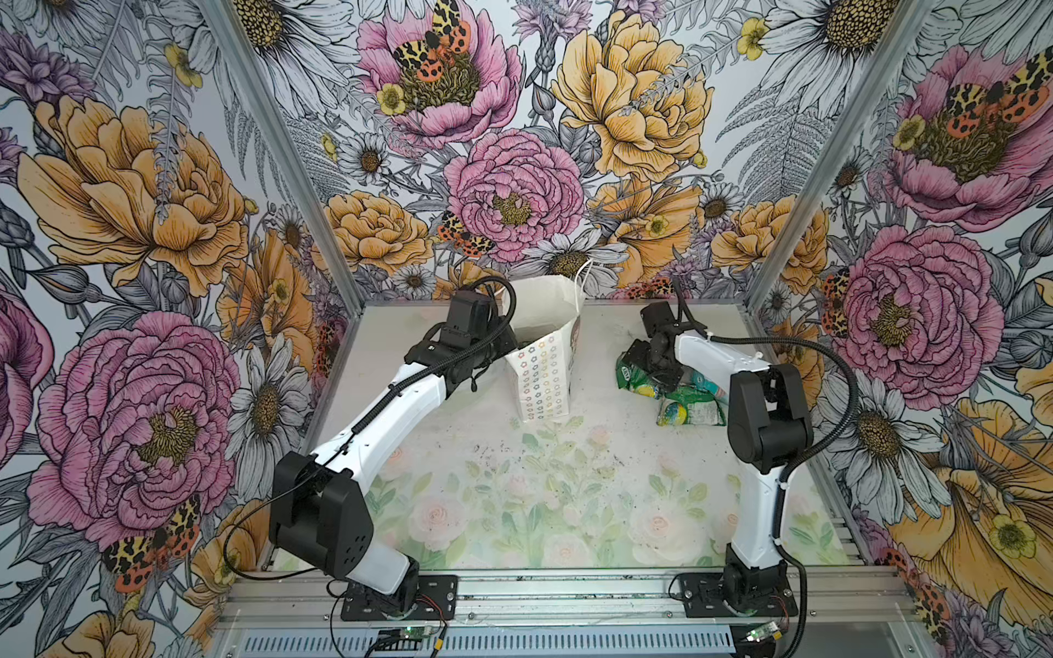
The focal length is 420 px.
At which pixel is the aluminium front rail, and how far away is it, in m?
(503, 613), 0.747 m
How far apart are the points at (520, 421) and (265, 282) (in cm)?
62.3
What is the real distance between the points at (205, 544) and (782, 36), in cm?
136.6
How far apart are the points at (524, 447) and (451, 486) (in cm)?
17.6
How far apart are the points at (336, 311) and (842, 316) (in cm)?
126.8
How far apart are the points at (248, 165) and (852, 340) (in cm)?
128.9
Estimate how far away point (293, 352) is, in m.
0.957
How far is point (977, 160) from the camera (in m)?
0.640
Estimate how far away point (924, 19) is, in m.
0.718
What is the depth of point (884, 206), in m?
0.811
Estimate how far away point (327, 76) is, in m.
0.815
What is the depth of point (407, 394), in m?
0.532
